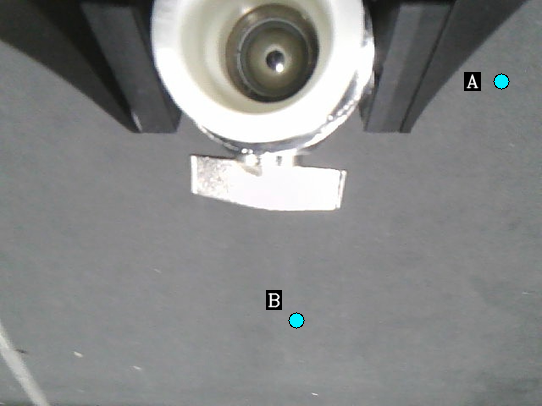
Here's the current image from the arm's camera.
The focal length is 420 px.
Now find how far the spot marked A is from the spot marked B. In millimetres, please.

408 mm.

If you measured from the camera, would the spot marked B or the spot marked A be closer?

The spot marked A.

